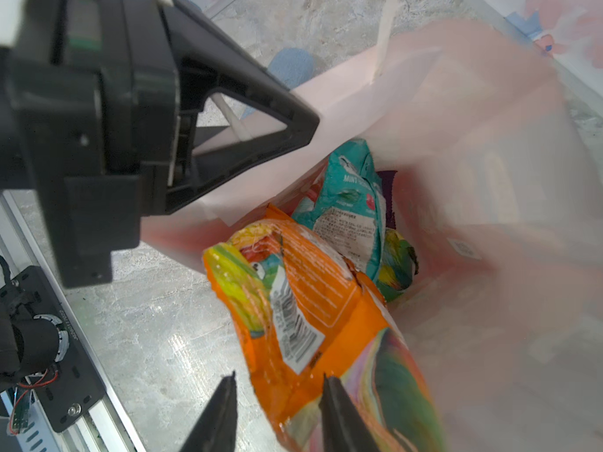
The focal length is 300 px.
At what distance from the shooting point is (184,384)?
361mm

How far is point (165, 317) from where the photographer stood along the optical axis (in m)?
0.376

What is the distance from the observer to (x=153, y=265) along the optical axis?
39.0 cm

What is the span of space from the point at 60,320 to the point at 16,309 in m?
0.062

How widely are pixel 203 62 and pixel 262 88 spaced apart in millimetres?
26

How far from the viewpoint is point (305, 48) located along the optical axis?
45.1 centimetres

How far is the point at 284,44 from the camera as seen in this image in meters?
0.452

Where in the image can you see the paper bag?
(520,165)

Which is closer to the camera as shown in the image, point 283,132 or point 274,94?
point 274,94

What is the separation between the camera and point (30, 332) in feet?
1.051

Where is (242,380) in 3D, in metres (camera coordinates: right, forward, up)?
(-0.074, 0.360, -0.178)

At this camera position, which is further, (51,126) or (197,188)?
(197,188)

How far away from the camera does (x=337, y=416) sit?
0.076 metres

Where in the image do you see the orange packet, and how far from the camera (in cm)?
(305,297), 13.3 cm

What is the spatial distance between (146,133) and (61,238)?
33mm

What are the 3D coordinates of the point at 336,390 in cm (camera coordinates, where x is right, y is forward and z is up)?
(0.9, 8.2, -4.2)

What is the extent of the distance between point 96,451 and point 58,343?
0.436 feet

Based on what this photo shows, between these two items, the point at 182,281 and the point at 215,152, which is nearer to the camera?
the point at 215,152

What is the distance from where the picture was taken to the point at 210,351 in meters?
0.368
